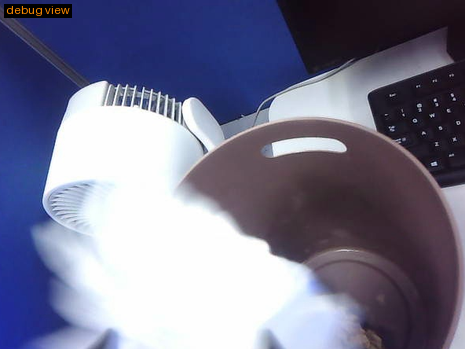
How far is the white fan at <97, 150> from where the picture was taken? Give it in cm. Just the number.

39.9

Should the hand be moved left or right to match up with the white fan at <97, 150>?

left

